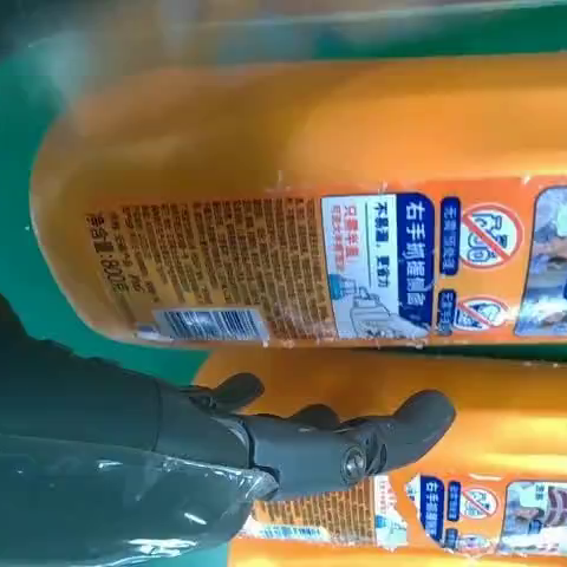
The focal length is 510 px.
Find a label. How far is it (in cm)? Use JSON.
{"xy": [507, 259], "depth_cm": 11.8}
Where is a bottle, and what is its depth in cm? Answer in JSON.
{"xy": [525, 197], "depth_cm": 10.9}
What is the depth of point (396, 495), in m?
0.187
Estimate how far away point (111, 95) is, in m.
0.125
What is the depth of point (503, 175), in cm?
10.8
